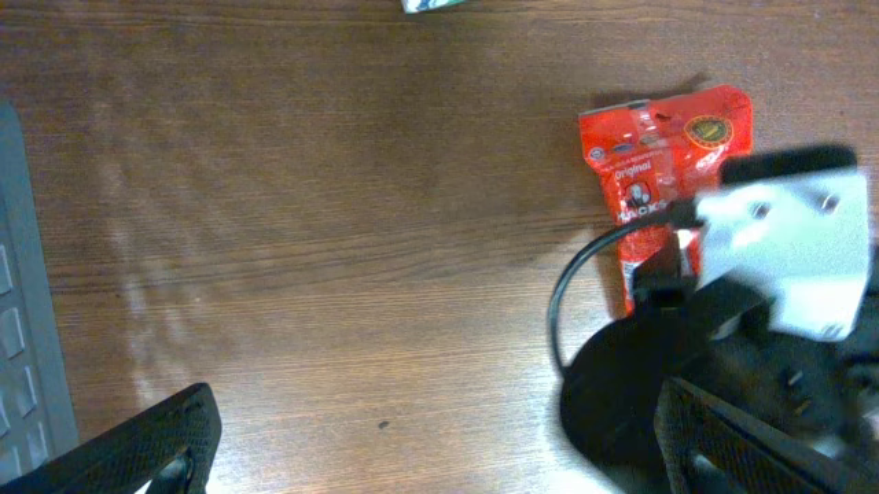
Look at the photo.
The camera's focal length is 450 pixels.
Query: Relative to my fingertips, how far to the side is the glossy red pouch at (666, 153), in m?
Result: right 0.143 m
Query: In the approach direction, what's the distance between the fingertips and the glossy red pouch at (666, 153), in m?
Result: approximately 0.208 m
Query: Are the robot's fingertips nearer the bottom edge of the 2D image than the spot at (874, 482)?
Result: no
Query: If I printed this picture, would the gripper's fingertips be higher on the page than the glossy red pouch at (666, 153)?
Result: no
